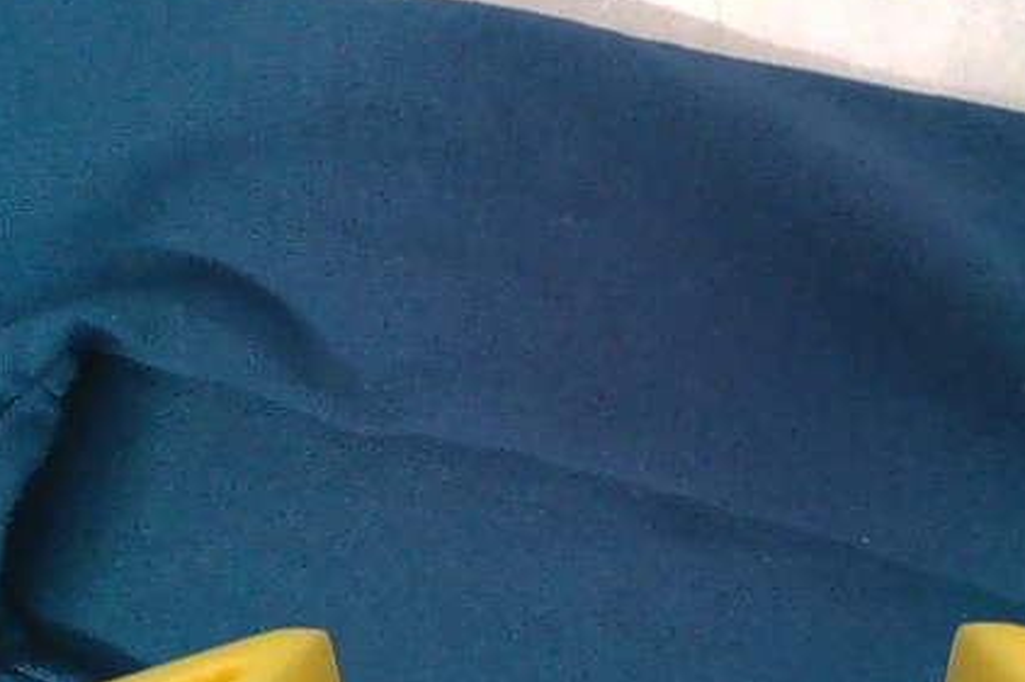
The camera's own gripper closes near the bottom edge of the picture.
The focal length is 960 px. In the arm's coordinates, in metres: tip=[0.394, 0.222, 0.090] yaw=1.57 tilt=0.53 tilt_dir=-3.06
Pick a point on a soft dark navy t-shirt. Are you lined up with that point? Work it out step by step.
Soft dark navy t-shirt: pixel (640, 387)
Where the gripper would land: (660, 554)
Error right in the picture ≈ -0.003 m
Error up in the picture ≈ 0.028 m
Picture right, in the arm's axes = (cos(yaw), sin(yaw)) = (cos(1.57), sin(1.57)) = (0.001, 1.000)
Picture up, in the arm's axes = (-sin(yaw), cos(yaw)) = (-1.000, 0.001)
Move = error right × picture right + error up × picture up = -0.003 × (0.001, 1.000) + 0.028 × (-1.000, 0.001) = (-0.028, -0.003) m
Target = tip + move = (0.394, 0.222) + (-0.028, -0.003) = (0.366, 0.219) m
Distance to move = √((-0.028)² + (-0.003)²) = 0.028 m
Lined up (within 0.02 m)? 0.028 ≥ 0.02, so no
